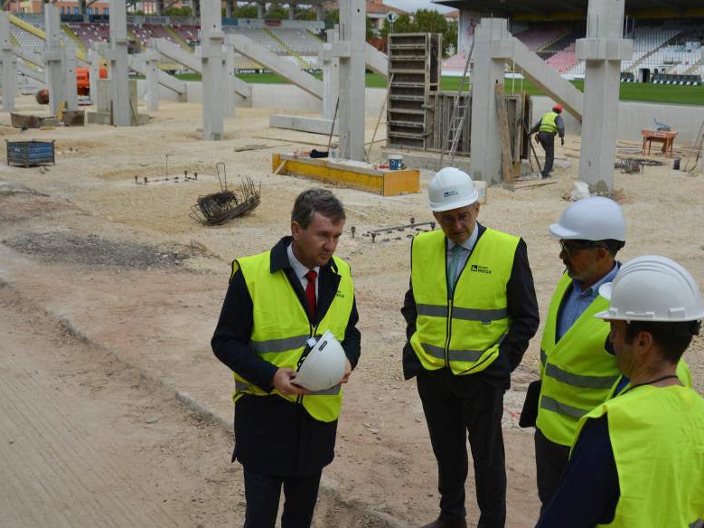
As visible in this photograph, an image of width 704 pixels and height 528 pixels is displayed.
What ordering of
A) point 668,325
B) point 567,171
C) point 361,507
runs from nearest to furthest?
point 668,325, point 361,507, point 567,171

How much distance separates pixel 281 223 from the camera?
13918 mm

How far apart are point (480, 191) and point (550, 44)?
51845 mm

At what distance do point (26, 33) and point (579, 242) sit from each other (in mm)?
73096

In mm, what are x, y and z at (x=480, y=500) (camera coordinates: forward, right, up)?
(4264, 636, -1171)

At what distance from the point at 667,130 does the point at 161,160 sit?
14.1 meters

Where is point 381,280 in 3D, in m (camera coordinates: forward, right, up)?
(10.54, 0.37, -0.20)

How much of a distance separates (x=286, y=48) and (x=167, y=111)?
130ft

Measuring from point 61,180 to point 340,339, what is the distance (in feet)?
53.9

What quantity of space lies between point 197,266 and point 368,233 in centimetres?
280

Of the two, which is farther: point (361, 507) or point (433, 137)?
point (433, 137)

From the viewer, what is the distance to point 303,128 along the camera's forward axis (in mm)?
29507

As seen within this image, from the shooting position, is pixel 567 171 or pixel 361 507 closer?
pixel 361 507

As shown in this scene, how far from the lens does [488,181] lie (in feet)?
60.2

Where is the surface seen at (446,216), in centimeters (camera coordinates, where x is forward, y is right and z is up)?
(400, 44, 22)

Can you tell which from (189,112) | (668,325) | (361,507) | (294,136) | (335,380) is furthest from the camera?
(189,112)

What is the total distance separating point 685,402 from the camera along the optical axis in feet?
7.57

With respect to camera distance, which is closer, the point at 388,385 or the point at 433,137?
the point at 388,385

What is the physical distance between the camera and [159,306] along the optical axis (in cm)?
925

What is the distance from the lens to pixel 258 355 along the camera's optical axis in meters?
3.63

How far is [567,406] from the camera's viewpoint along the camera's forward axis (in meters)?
3.50

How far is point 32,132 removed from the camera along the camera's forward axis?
98.3ft

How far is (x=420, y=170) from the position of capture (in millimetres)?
20497
